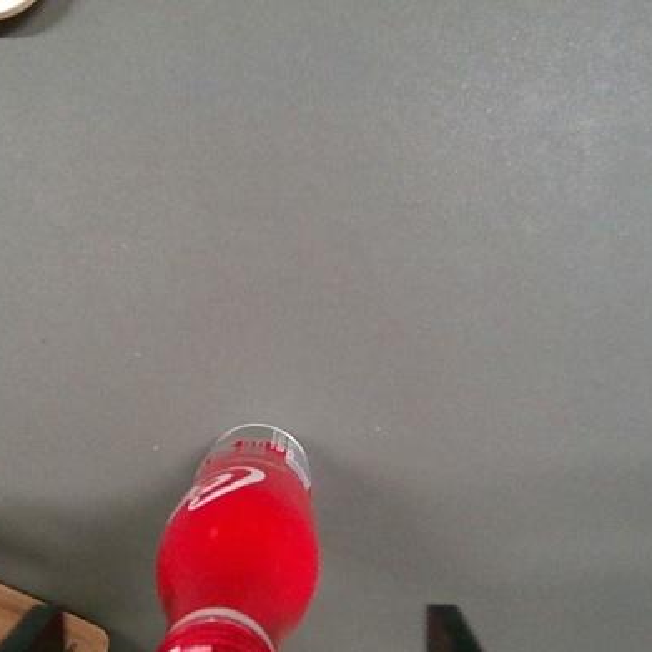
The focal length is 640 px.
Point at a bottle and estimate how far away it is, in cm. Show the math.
Pixel: (240, 549)
Opposite edges: (156, 577), (299, 620)
Span in the image = sqrt((299 - 156)^2 + (620 - 577)^2) = 149 px
Physical span: about 4.4 cm
Depth = focal length * physical span / span in the image = 640 * 4.4 / 149 = 18.9 cm
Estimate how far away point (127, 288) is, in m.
0.302
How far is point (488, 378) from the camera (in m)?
0.308
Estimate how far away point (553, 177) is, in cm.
29.3
